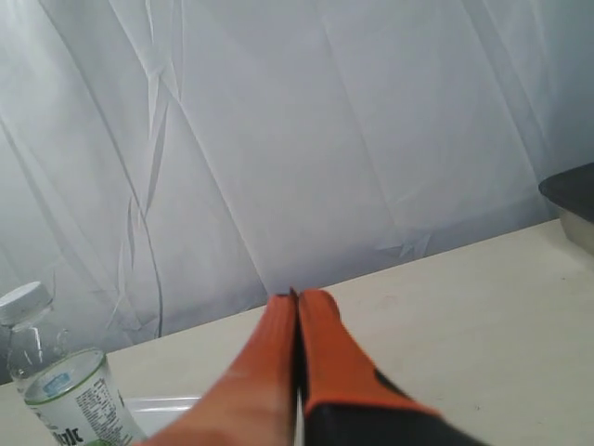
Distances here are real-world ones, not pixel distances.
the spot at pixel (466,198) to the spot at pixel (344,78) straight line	27 centimetres.
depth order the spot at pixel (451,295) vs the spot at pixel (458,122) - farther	The spot at pixel (458,122).
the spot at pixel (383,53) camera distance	68 centimetres.
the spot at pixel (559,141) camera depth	69 centimetres.
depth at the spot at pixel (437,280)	64 centimetres.
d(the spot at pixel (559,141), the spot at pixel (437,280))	29 centimetres.
